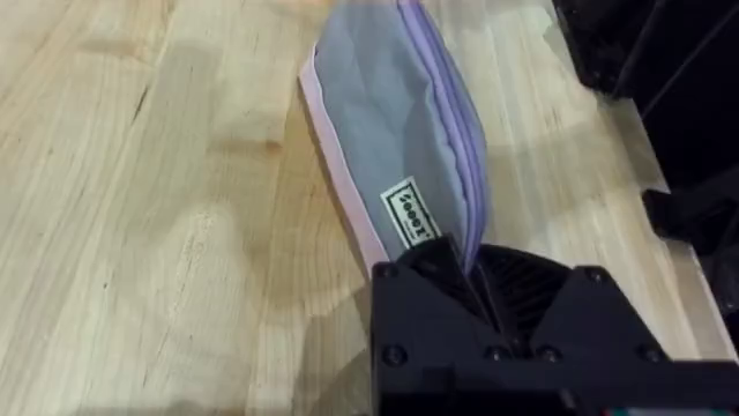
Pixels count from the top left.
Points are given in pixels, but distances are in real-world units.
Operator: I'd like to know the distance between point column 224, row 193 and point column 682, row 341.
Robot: 34.7 cm.
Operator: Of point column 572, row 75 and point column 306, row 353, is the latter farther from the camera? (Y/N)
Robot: N.
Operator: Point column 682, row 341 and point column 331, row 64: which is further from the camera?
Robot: Point column 682, row 341.
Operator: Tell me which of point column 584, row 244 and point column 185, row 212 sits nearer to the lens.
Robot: Point column 185, row 212.
